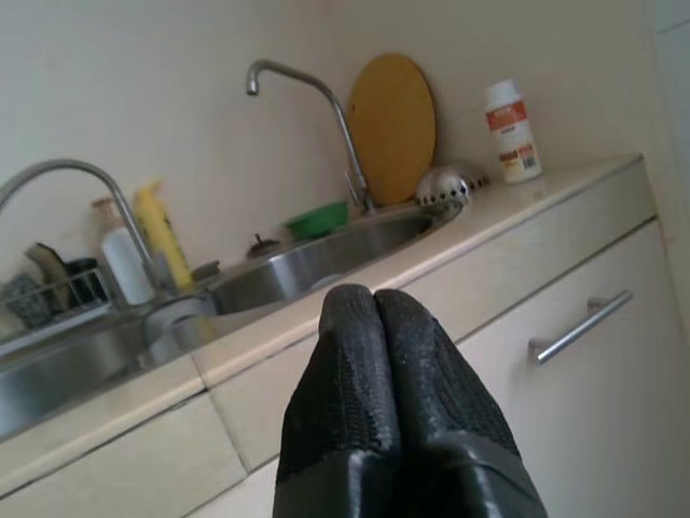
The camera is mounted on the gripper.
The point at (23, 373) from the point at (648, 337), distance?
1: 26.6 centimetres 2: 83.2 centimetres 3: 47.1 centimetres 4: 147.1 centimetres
2: 83.2 centimetres
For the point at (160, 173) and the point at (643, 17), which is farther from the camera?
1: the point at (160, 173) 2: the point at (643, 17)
1: the point at (160, 173)
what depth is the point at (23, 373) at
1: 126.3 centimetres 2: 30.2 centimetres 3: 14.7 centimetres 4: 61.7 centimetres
4: 61.7 centimetres
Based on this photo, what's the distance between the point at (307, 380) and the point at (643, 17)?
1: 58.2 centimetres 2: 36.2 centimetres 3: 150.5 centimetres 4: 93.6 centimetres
1: 58.2 centimetres
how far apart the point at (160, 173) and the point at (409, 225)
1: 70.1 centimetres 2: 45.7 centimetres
2: 45.7 centimetres
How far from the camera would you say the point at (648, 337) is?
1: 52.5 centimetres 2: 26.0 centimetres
1: 52.5 centimetres
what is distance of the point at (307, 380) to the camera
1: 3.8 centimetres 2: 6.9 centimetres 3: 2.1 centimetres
2: 6.9 centimetres
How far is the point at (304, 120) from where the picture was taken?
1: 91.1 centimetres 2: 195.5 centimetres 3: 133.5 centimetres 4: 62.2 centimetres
1: 91.1 centimetres
